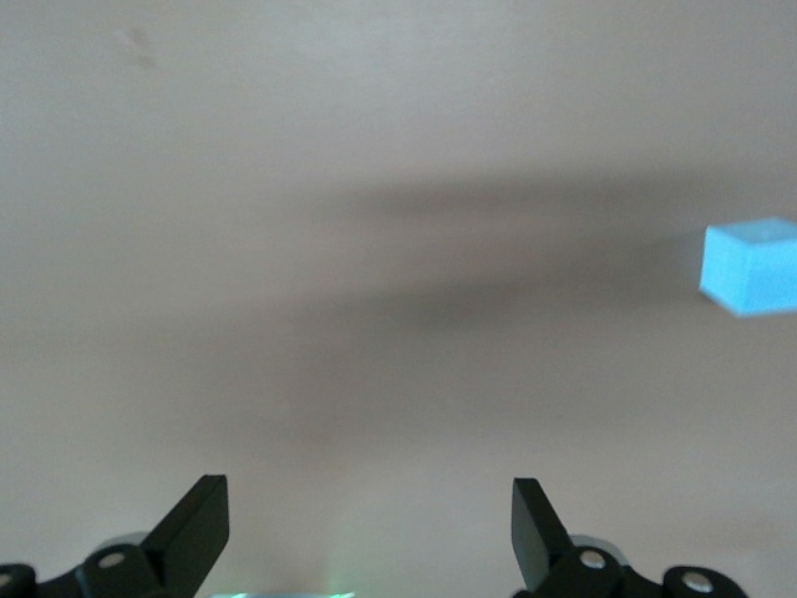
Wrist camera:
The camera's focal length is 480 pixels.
Is the sky-blue block leftward or rightward of the gripper?
Answer:
right
Seen from my wrist camera, is the sky-blue block above or below my line, and how far? (in cm)
Answer:
6.6 cm up
What is the depth gap between the gripper fingertips and the sky-blue block, along the approach direction only? (in cm)
Answer:
approximately 23.3 cm
